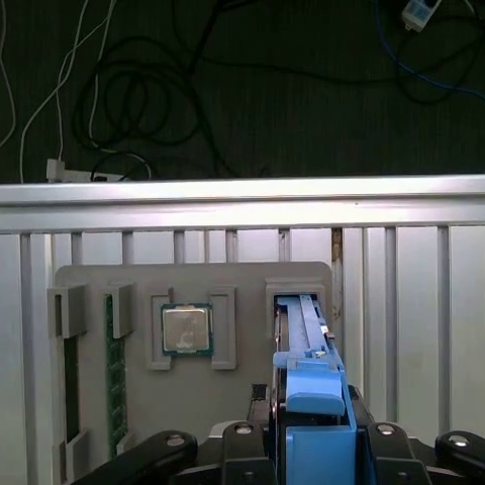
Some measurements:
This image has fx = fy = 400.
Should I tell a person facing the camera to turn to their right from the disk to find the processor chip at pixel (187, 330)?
yes
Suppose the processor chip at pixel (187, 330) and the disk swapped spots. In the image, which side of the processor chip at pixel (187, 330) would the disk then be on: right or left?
left
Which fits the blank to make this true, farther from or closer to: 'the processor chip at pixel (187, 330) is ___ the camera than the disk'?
farther from
